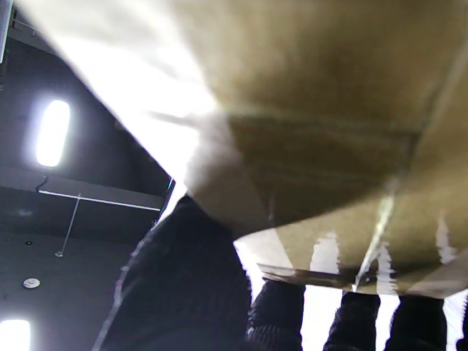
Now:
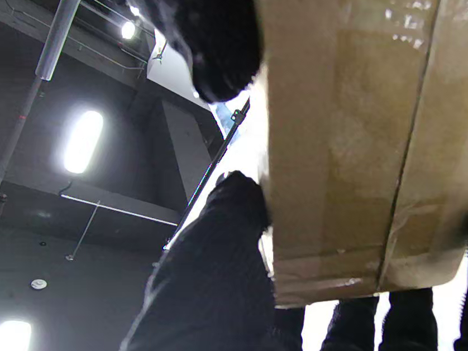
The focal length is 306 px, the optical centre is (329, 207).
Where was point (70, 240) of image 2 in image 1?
[56, 236]
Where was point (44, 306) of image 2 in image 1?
[41, 304]
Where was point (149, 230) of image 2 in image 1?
[135, 218]
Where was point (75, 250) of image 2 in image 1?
[63, 246]
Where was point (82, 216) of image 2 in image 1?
[65, 211]
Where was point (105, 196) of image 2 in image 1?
[85, 188]
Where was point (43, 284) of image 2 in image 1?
[36, 282]
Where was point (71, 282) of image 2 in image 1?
[64, 278]
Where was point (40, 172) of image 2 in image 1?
[12, 169]
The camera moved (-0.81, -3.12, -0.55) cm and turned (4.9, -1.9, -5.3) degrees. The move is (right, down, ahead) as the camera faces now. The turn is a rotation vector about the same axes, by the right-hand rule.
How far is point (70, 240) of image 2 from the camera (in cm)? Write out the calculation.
Match in image 1: (56, 236)
Lens distortion: small
Without the rotation = (56, 236) rotated by (-4.9, 1.9, 5.3) degrees = (69, 237)
Disparity in y = 237 - 240 = -3 px, too small to triangulate
Depth by eye ~ 300.4 cm
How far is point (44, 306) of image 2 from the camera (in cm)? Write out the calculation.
Match in image 1: (41, 304)
Lens distortion: too large to triangulate
Depth by eye ~ 248.6 cm
